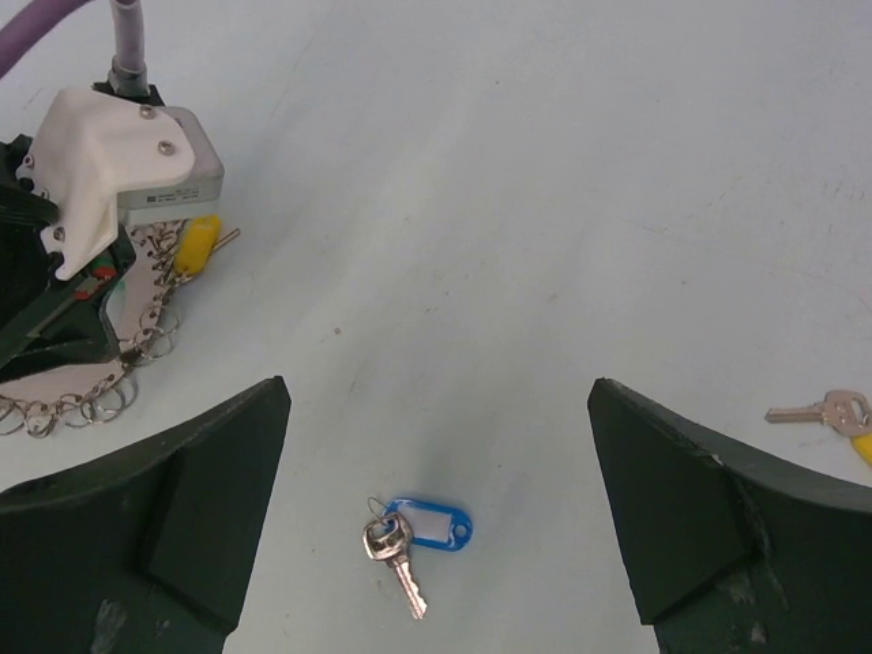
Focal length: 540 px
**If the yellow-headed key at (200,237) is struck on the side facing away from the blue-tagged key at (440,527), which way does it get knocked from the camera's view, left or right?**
Right

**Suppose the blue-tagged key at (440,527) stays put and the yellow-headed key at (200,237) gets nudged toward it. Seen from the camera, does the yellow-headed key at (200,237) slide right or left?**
Right

